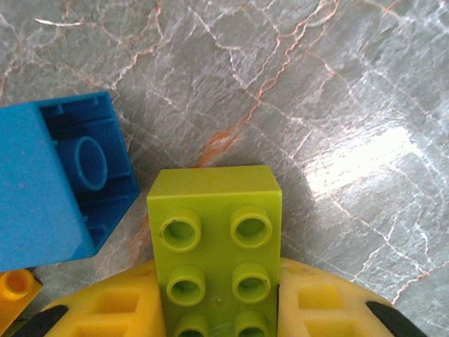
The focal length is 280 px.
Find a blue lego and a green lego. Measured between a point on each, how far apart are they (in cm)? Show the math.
Blue lego: at (64, 182), depth ≈ 5.3 cm
Green lego: at (214, 211), depth ≈ 6.4 cm
Offset across the image ≈ 3.0 cm
Depth offset = 6.4 − 5.3 = 1.1 cm
Total distance = √(offset across the image² + depth offset²) = √(3.0² + 1.1²) = 3.2 cm
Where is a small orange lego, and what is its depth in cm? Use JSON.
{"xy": [14, 284], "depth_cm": 9.0}
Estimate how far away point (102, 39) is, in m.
0.071
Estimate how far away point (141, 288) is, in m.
0.070
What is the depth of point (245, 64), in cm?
7.3
